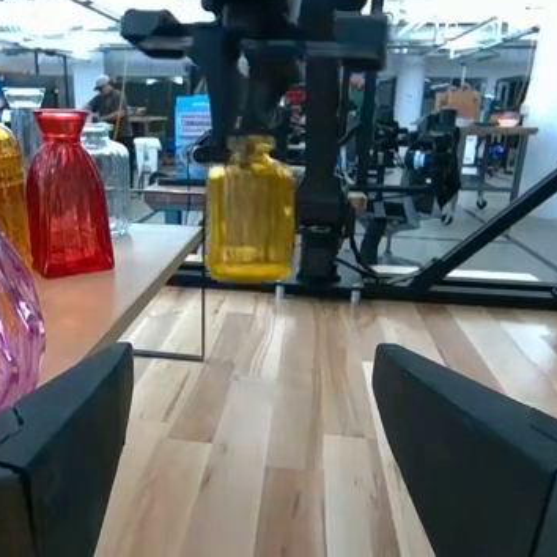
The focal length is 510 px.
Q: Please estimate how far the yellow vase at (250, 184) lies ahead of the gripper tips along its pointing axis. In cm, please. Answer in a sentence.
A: The yellow vase at (250, 184) is 24.1 cm ahead.
